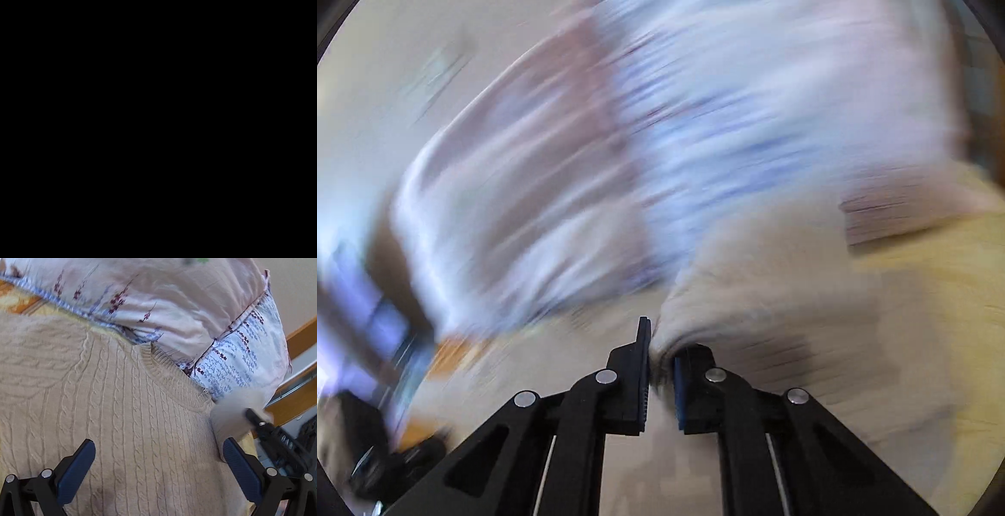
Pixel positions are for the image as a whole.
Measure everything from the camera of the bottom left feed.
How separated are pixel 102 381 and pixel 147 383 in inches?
3.31

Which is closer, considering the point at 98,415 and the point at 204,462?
the point at 98,415

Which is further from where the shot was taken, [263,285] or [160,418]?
[263,285]

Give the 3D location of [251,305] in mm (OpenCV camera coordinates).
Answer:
(241, -217, 307)

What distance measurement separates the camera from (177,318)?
0.845 feet

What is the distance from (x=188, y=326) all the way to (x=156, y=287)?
0.10 metres

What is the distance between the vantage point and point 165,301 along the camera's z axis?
0.23m

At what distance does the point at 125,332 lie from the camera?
26.1cm

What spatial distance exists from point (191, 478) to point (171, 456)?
0.05 metres

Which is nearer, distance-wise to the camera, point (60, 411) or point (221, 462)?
point (60, 411)

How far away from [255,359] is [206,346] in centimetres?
16.1

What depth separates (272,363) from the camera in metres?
0.39

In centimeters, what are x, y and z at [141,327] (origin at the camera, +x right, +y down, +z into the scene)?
(-2.9, -10.4, 25.3)

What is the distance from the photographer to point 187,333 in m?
0.28

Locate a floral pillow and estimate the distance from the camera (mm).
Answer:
(136, 291), 205 mm

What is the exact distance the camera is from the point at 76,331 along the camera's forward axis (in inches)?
7.10

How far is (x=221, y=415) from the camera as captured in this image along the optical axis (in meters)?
0.30

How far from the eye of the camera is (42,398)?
11.2 cm
